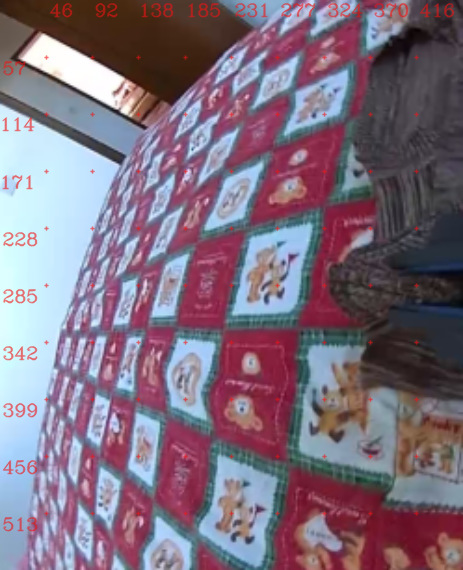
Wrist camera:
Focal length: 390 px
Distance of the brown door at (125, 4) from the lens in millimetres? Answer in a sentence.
The camera is 1905 millimeters from the brown door at (125, 4).
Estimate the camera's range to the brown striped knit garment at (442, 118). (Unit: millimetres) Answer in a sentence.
It's 213 millimeters away.
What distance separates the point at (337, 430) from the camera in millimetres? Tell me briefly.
Somewhere near 212 millimeters.
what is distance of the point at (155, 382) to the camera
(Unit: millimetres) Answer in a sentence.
Its depth is about 433 millimeters.
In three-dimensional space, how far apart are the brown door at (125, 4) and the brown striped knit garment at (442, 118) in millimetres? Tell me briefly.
Estimated: 2500 millimeters.
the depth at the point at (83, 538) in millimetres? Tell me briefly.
Roughly 516 millimeters from the viewpoint.
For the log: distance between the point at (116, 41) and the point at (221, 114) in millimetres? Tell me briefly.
approx 2262 millimeters
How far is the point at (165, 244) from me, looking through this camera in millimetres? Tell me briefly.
Looks like 561 millimeters.
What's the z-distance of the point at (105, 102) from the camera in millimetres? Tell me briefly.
Roughly 3883 millimeters from the viewpoint.
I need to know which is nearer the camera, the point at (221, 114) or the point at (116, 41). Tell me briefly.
The point at (221, 114).
